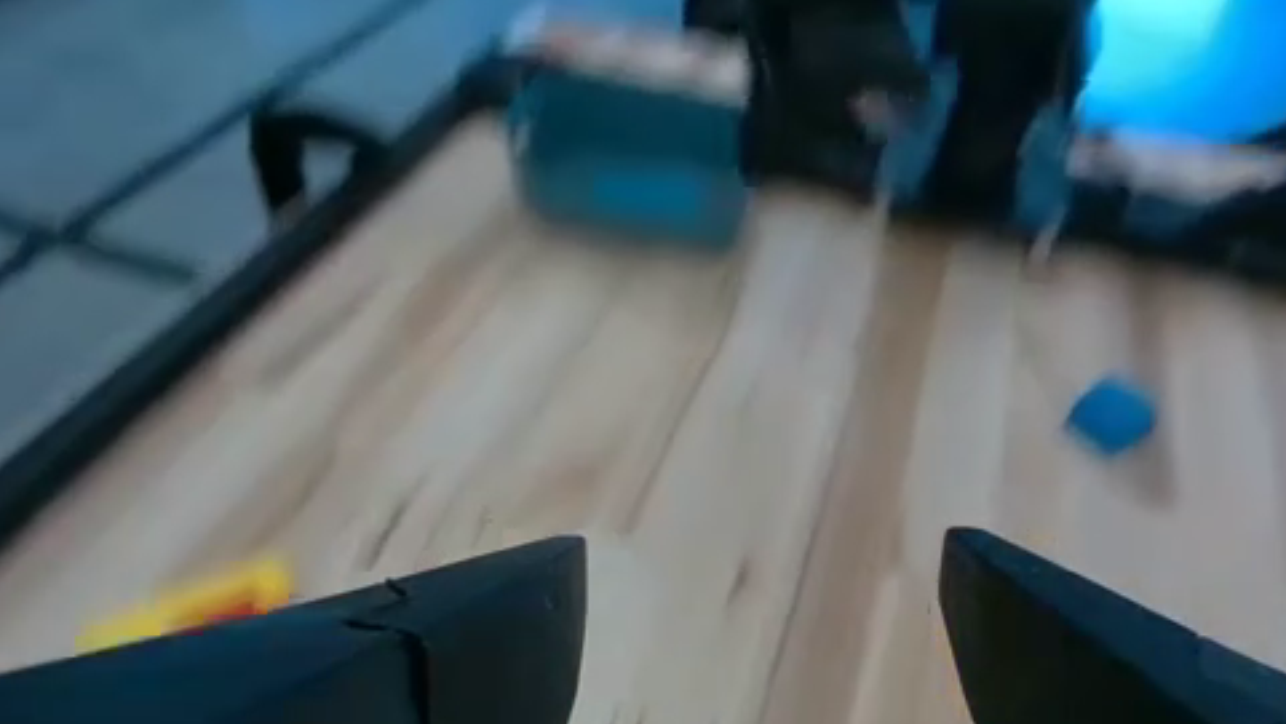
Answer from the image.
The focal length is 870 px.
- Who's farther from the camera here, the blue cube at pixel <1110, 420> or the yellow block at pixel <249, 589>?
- The blue cube, it's more distant.
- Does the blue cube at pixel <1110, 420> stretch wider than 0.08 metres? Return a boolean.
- False
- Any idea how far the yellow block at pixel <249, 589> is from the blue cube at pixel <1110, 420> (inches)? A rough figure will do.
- That's roughly 16 inches.
